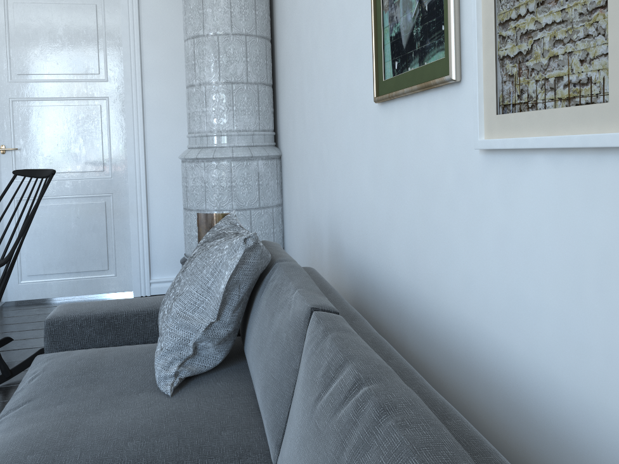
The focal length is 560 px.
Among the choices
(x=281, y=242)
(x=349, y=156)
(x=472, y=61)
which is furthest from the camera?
(x=281, y=242)

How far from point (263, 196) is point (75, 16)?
1949 millimetres

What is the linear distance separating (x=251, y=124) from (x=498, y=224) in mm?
2711

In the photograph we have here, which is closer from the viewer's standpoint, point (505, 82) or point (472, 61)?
point (505, 82)

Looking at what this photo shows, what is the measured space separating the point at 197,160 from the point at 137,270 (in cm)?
110

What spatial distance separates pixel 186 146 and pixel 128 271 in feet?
3.41

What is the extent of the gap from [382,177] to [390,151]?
120 mm

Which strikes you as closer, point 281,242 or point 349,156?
point 349,156

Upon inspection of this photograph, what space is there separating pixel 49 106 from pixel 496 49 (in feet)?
12.2

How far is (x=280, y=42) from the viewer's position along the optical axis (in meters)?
3.58

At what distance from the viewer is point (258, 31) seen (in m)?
3.59

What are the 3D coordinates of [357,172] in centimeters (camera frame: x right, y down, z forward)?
(18, -22, 206)

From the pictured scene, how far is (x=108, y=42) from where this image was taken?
399cm

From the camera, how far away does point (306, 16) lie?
2748 millimetres

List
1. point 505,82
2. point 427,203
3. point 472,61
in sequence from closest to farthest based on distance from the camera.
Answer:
point 505,82, point 472,61, point 427,203

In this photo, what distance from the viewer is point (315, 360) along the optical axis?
112 centimetres

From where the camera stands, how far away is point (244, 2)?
349 centimetres

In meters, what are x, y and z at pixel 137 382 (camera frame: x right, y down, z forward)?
(-0.52, 0.45, 1.76)

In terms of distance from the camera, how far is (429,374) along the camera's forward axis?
1.54 meters

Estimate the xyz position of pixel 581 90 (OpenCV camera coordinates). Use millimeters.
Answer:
(420, -218, 841)

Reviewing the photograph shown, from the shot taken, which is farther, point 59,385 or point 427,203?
point 59,385

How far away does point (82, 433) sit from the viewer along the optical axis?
1462mm

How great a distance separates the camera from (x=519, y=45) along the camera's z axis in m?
0.99
